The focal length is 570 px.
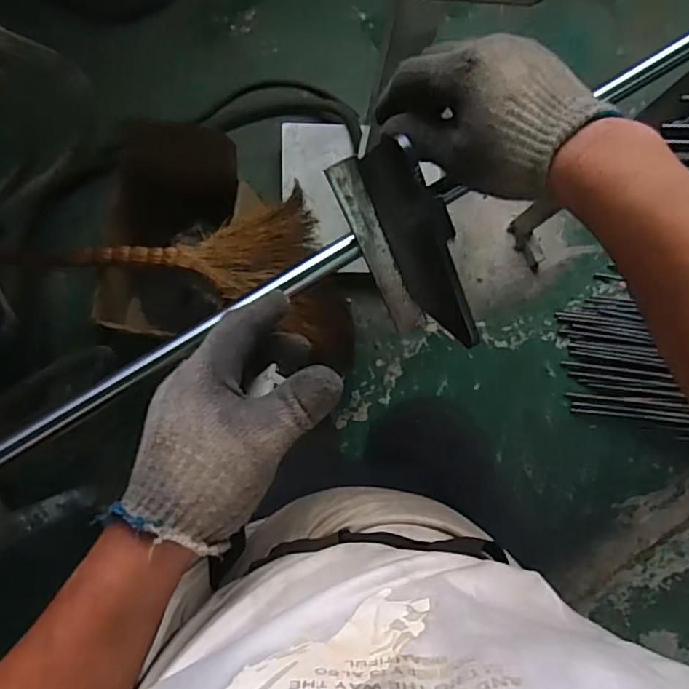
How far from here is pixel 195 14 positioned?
1523mm

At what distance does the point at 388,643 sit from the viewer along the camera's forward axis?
0.854 feet

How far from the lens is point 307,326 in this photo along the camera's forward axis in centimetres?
122.2

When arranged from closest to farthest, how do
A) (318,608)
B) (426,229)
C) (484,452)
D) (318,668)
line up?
(318,668) → (318,608) → (426,229) → (484,452)

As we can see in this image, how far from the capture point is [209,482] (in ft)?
0.999

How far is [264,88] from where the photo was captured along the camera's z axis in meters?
1.587

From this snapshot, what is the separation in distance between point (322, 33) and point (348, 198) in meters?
1.350

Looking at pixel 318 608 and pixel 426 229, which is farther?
pixel 426 229

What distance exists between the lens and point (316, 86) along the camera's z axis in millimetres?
1599

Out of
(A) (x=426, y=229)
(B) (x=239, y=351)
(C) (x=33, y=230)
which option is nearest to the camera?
(B) (x=239, y=351)

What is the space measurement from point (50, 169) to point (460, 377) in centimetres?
104.9

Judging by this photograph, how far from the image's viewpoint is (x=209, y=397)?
325 mm

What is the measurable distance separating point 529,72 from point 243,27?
140.4cm

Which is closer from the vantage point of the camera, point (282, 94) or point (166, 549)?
point (166, 549)

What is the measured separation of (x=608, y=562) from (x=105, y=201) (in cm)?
156.2

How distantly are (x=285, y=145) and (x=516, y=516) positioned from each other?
114.5 cm

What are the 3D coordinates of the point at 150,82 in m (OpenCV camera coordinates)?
(-0.523, -0.708, 1.583)

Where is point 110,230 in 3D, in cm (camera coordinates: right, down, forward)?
(-52.6, -25.6, 130.7)

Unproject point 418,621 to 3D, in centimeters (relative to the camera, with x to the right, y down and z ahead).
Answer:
(3.7, 13.7, 27.8)

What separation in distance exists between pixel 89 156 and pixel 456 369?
0.988 m

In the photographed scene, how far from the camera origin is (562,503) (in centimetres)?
153.5

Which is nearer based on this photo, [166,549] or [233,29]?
[166,549]

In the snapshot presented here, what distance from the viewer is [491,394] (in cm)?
151.6
